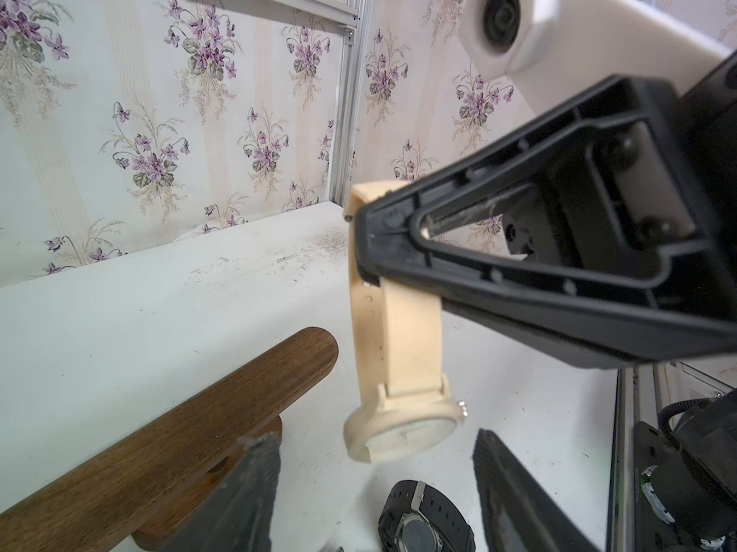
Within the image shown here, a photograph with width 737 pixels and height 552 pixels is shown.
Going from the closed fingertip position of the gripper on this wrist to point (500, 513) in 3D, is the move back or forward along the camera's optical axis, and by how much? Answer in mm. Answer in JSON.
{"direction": "back", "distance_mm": 17}

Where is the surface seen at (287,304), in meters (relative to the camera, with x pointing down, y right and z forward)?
(0.041, -0.125, 0.485)

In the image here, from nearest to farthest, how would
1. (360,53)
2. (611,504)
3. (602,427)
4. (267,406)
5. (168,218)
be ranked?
(267,406), (611,504), (602,427), (168,218), (360,53)

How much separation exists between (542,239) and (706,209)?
0.038m

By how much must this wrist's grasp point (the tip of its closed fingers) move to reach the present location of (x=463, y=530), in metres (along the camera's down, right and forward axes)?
(0.126, 0.066, 0.131)

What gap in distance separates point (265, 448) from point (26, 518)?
7.95 inches

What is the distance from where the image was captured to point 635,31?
95 mm

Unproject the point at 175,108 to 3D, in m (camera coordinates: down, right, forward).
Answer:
(-0.259, -0.317, 0.520)

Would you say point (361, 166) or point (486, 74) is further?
point (361, 166)

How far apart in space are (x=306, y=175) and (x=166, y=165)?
32.3cm

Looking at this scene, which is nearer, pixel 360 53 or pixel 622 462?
pixel 622 462

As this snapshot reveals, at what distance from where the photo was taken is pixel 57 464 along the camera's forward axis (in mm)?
275

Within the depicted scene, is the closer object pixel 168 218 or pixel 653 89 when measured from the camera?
pixel 653 89

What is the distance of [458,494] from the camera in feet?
1.003

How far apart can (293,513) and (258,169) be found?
0.610 m

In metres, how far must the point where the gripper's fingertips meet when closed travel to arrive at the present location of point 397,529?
0.222

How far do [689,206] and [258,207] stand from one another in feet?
2.459

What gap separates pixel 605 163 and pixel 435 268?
0.057 m

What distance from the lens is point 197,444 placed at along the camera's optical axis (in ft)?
0.736

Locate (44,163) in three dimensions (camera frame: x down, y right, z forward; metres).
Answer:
(-0.139, -0.427, 0.423)

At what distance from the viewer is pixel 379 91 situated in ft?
2.405

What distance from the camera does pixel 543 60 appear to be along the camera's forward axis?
0.390ft

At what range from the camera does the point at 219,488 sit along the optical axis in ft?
0.242

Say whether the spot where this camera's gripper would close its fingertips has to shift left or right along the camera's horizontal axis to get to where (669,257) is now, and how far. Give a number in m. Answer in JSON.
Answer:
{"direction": "right", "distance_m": 0.063}

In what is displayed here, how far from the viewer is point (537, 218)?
10.1 cm

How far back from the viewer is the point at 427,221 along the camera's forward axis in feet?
0.259

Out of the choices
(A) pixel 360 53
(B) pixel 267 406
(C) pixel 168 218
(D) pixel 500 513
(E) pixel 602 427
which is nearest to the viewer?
(D) pixel 500 513
